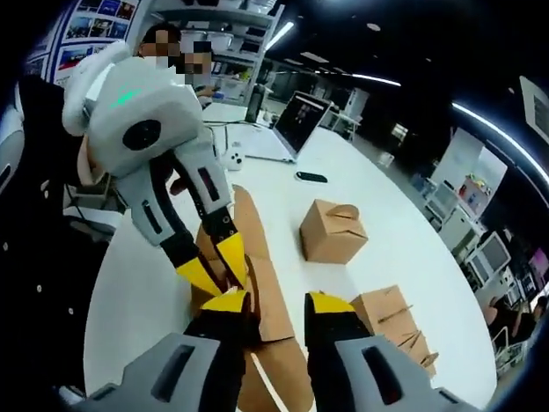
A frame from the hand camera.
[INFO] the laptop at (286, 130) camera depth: 76.2 centimeters
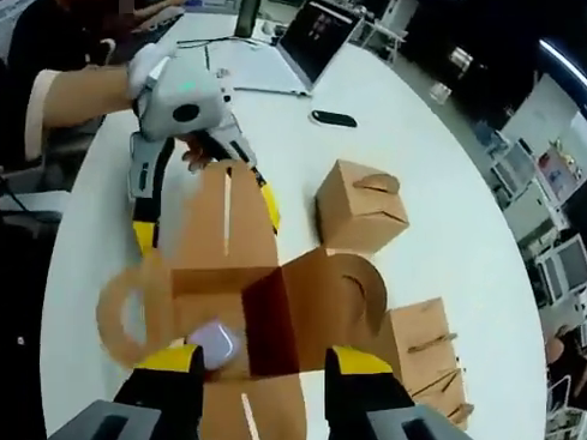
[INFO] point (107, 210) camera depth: 27.0 centimeters
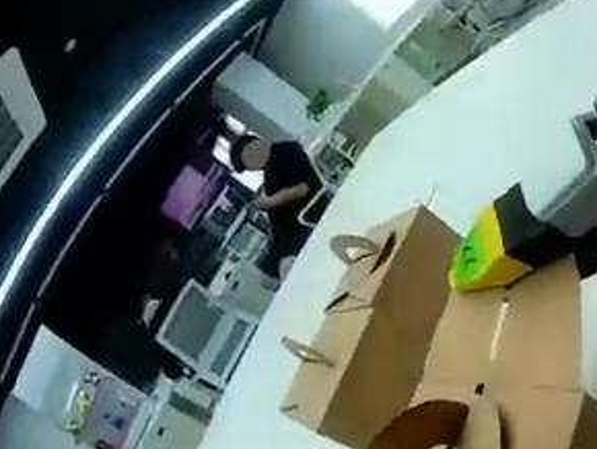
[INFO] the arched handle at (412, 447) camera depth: 13.8 centimeters
